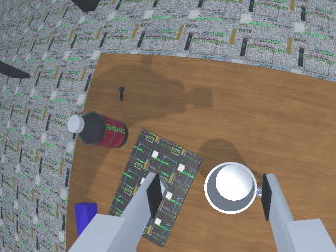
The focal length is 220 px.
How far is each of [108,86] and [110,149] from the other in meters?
0.152

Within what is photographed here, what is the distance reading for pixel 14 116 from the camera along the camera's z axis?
1.735 meters

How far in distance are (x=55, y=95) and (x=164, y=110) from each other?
1400 mm

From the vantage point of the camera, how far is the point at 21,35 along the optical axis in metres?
1.991

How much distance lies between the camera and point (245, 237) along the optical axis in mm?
363

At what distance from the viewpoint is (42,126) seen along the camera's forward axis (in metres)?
1.546

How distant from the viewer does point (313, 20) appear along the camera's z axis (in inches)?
39.01

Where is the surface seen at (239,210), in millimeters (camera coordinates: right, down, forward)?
(97, 120, 282)

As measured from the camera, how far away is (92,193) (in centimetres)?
49.5

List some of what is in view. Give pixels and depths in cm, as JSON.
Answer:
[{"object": "bottle", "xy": [98, 130], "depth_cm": 38.8}, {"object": "mug", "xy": [231, 187], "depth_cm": 38.5}, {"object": "block", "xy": [84, 215], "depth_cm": 44.9}, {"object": "book", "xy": [170, 169], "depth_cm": 42.5}]

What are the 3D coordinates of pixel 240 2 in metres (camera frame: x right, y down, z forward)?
(0.409, -0.778, 1.166)

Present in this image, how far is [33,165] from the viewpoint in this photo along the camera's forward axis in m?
1.530

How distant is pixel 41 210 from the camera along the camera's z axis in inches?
56.78

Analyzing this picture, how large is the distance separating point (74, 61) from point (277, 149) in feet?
5.170
